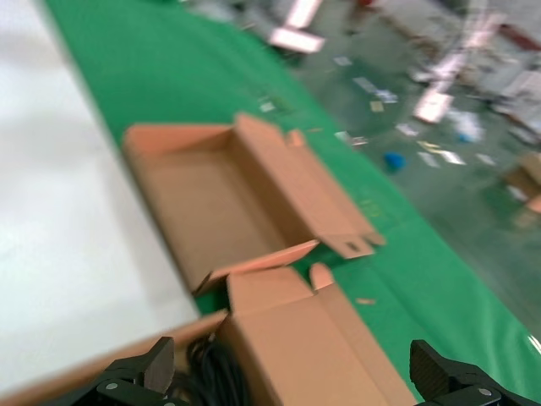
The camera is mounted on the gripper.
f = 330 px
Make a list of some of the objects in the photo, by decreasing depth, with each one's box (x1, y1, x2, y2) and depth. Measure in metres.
white paper scrap: [333, 57, 352, 66], 4.023 m
white paper scrap: [375, 90, 398, 104], 3.868 m
white paper scrap: [353, 77, 378, 93], 3.812 m
white paper scrap: [507, 185, 528, 202], 3.588 m
white paper scrap: [440, 151, 466, 165], 3.493 m
white paper scrap: [396, 123, 418, 137], 3.386 m
white paper scrap: [418, 151, 440, 167], 3.147 m
blue round object: [384, 152, 406, 170], 2.659 m
white paper scrap: [335, 131, 352, 143], 0.855 m
white paper scrap: [260, 102, 275, 112], 0.773 m
open cardboard box: [124, 114, 385, 293], 0.535 m
open cardboard box: [3, 264, 416, 406], 0.357 m
white board: [0, 0, 197, 398], 0.331 m
black cable: [167, 336, 251, 406], 0.303 m

